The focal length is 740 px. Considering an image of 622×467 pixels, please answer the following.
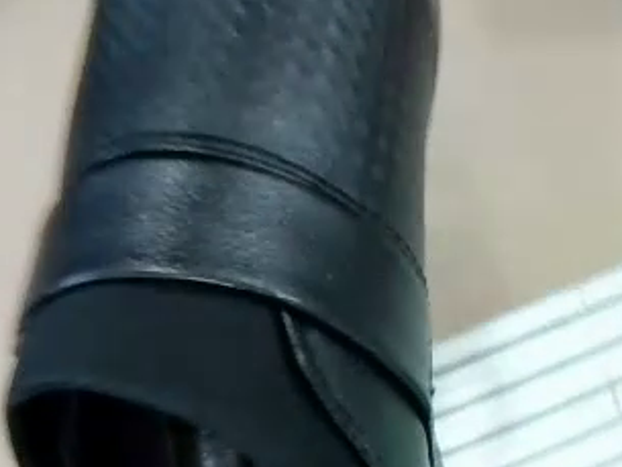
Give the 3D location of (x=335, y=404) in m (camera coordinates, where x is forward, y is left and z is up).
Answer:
(0.100, -0.003, -0.023)

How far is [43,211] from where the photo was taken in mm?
402

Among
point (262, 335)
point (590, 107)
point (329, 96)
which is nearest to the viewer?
point (262, 335)

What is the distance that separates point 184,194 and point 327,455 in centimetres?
4.1

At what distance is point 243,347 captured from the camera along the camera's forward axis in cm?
9.6

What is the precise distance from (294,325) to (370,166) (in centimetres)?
3.2

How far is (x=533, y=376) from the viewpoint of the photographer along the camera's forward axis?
52.7 cm

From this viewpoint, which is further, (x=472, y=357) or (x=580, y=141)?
(x=472, y=357)

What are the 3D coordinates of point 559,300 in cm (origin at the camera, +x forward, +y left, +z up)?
(52.2, -18.2, -4.8)

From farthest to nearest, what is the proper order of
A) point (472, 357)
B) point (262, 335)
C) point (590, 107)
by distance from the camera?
point (472, 357) > point (590, 107) > point (262, 335)

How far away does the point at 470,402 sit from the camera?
0.531 m

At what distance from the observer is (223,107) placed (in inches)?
4.39

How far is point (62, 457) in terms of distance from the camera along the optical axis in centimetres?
11.4

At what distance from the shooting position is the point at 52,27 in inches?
15.57

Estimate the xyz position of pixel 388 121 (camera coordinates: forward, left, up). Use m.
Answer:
(0.127, -0.013, 0.019)

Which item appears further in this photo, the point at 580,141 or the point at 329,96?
the point at 580,141

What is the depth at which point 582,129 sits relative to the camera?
38.2 cm

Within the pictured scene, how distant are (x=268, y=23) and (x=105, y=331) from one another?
0.184 feet

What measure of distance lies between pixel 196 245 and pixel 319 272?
0.059 feet

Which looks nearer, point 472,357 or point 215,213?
point 215,213

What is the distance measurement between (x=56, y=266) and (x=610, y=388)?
0.508 metres

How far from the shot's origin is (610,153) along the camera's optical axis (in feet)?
1.253
